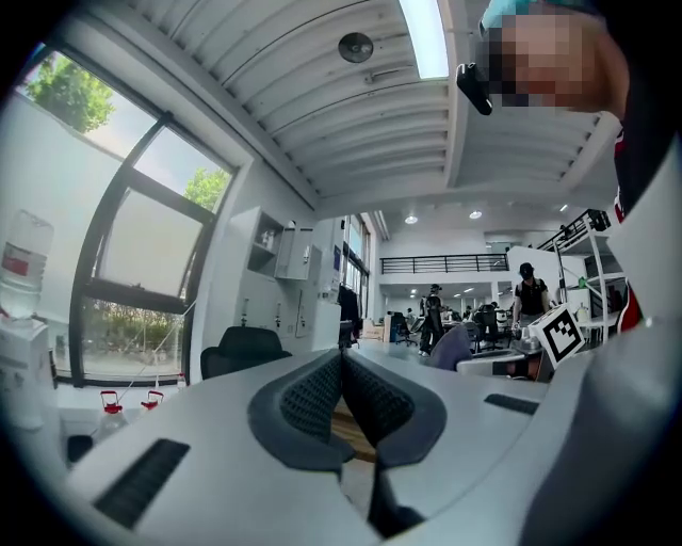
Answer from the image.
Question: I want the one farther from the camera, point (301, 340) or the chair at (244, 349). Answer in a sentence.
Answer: For point (301, 340) versus the chair at (244, 349), the deeper object is point (301, 340).

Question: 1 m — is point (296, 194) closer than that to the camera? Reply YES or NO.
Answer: NO

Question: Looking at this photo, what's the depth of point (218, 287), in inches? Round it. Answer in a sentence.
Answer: The camera sees point (218, 287) at a depth of 40 in.

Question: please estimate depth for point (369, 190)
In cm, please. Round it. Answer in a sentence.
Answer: The depth of point (369, 190) is 227 cm.

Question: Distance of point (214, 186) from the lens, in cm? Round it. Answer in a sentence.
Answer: The z-distance from the camera to point (214, 186) is 134 cm.

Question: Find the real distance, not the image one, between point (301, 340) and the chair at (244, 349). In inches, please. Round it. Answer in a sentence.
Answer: The real-world distance between point (301, 340) and the chair at (244, 349) is approximately 28 in.

